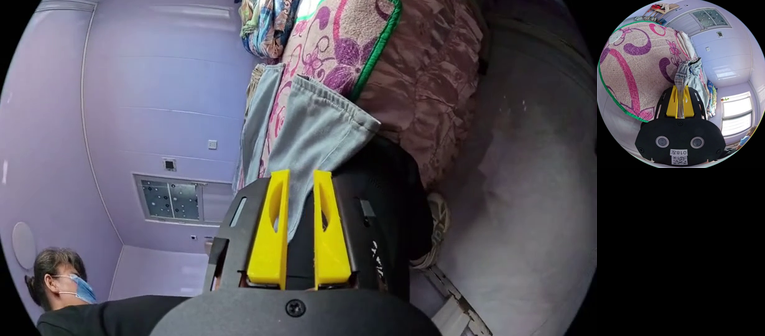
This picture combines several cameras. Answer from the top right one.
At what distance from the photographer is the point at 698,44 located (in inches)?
42.81

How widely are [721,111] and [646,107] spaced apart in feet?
6.801

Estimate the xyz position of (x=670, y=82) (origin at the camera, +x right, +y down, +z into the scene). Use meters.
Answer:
(-0.045, -0.011, 0.194)

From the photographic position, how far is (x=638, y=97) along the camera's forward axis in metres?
0.098

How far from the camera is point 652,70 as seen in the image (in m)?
0.135

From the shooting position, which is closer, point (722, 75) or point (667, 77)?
point (667, 77)

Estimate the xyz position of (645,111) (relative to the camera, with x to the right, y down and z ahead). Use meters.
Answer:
(-0.107, 0.079, 0.112)

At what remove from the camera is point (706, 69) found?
5.253 feet

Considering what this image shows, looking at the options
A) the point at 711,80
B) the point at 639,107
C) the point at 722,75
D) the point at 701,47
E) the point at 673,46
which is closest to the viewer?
the point at 639,107

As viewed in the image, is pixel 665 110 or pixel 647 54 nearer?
pixel 665 110

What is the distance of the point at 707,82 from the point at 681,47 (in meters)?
1.667

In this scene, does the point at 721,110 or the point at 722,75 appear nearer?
the point at 721,110

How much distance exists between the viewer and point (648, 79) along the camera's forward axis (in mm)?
122

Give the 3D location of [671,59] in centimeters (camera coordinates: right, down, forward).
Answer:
(-5.1, -12.9, 22.6)

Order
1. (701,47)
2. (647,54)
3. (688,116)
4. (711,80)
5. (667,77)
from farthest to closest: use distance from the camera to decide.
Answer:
1. (711,80)
2. (701,47)
3. (667,77)
4. (647,54)
5. (688,116)

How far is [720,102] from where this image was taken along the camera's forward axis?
1.459 m

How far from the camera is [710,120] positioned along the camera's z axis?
1.236 m

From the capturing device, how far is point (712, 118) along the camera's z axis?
1.242m

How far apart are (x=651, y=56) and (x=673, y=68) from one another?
115 mm

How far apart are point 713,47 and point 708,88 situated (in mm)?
1303

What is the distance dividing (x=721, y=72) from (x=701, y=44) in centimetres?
120.4

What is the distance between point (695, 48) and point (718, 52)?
2.522 ft

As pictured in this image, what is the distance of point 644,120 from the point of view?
0.111 metres
